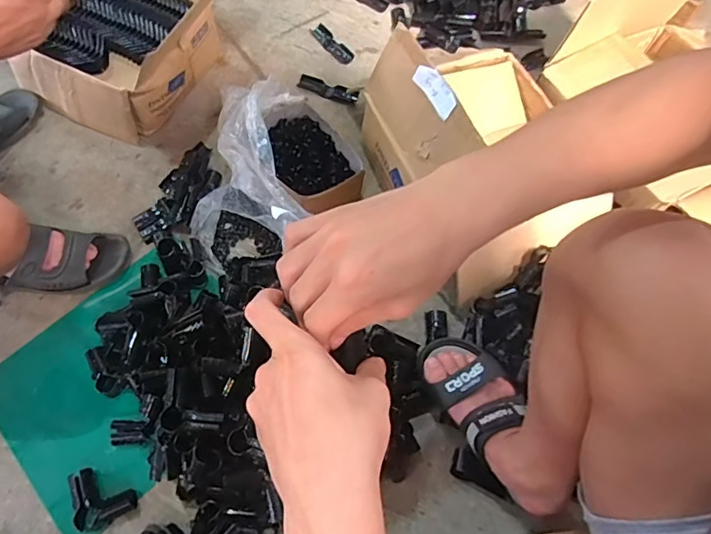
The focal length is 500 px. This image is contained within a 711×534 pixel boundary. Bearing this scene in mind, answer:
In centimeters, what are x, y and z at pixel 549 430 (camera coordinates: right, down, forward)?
(19.8, 17.1, 57.3)

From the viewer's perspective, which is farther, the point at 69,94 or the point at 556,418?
the point at 69,94

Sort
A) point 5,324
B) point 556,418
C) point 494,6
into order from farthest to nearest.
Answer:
1. point 494,6
2. point 5,324
3. point 556,418

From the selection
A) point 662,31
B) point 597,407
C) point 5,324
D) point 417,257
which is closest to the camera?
point 417,257

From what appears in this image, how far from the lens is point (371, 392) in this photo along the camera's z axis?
0.316m

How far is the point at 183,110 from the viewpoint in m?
0.973

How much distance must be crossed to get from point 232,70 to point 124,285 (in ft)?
1.746

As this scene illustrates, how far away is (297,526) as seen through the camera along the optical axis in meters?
0.270

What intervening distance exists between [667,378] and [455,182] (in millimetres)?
228

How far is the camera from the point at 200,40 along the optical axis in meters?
0.932

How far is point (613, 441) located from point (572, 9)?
1081 mm

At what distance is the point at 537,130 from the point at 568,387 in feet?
0.890

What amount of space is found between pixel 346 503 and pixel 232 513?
0.470 metres

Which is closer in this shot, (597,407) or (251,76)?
(597,407)

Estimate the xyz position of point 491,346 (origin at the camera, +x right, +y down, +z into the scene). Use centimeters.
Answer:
(19.2, 11.6, 78.3)

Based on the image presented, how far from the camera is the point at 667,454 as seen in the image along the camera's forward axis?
17.74 inches

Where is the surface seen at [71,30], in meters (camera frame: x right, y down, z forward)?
(-0.563, -0.472, 0.910)

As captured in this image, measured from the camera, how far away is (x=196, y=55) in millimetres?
944

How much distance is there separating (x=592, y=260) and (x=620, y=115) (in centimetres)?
11.5

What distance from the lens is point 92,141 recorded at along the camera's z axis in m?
0.938

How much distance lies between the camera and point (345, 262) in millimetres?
307

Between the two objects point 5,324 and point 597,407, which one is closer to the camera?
point 597,407

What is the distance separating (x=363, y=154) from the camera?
952 mm
